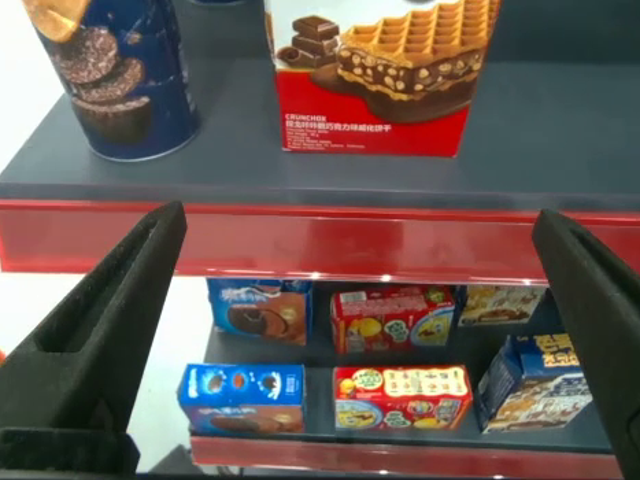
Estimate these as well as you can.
depth to the spot at (x=421, y=236) (inches):
9.1
estimated 3D distance, the spot at (x=526, y=32) to the spot at (x=343, y=217) (inches):
9.1
distance from camera to the spot at (x=47, y=209) (inches):
9.4
the spot at (x=526, y=32) observed depth (inches):
13.3
lens-to-spot at (x=343, y=217) distance (inches):
9.0
the spot at (x=435, y=34) distance from lens (inches):
7.9
the spot at (x=169, y=25) distance from viewpoint (inches):
8.7
viewer distance to the spot at (x=462, y=376) (inches):
19.6
